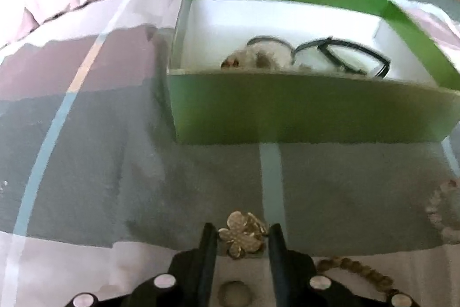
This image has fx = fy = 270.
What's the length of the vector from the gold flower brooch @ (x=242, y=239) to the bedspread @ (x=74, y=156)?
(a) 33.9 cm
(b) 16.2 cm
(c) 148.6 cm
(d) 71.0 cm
b
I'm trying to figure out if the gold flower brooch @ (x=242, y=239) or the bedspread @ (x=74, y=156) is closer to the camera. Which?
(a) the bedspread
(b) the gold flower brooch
b
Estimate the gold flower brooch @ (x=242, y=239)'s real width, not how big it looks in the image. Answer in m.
0.020 m
